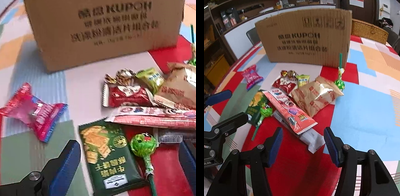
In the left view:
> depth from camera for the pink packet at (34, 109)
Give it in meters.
0.199
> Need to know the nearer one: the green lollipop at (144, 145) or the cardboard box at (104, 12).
green lollipop
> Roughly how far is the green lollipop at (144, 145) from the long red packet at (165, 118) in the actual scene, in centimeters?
3.7
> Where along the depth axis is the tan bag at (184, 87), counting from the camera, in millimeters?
181
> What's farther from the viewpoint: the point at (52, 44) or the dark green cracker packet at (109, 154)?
point at (52, 44)
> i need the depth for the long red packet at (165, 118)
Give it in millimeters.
163
